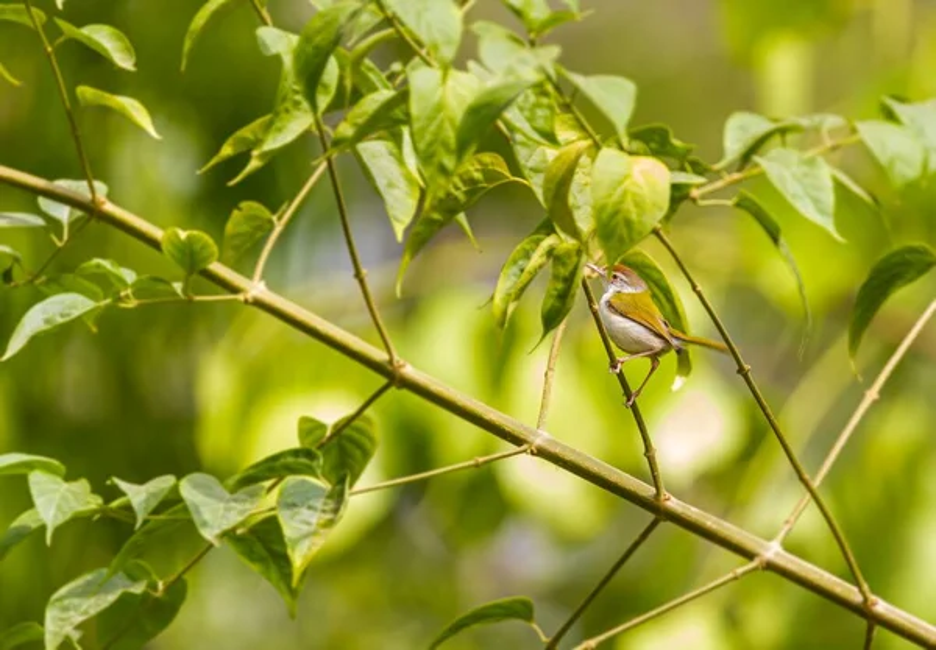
Checking: how far is the small bird seen at [640, 323] from my camera right now?
[a] 1.28 m
[b] 5.24 m
[c] 2.59 m
[d] 0.63 m
[a]
The thin twig seen at [772, 423] vs the point at [634, 201]: how much deeper into the scene is the first?
[a] 0.20 m
[b] 0.29 m
[a]
the depth at the green leaf seen at [779, 242]?
[a] 2.48 m
[b] 4.88 m
[c] 1.26 m
[d] 0.64 m
[c]
